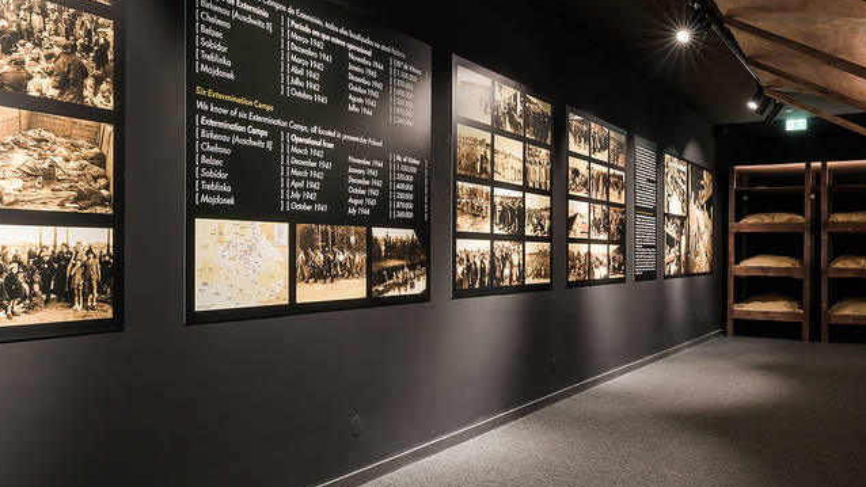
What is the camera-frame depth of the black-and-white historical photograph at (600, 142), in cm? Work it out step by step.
Edges: (599, 123), (598, 160)
Physical size across the view ≈ 34.9 cm
Size in the image = √((599 - 598)² + (160 - 123)²) = 37 px
Focal length ≈ 750 px
Distance from the camera = focal length · physical size / size in the image = 750 · 34.9 / 37 = 707.4 cm
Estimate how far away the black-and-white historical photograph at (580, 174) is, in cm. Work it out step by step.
Edges: (579, 158), (579, 195)
Physical size across the view ≈ 33.2 cm
Size in the image = 195 - 158 = 37 px
Distance from the camera = focal length · physical size / size in the image = 750 · 33.2 / 37 = 673.0 cm
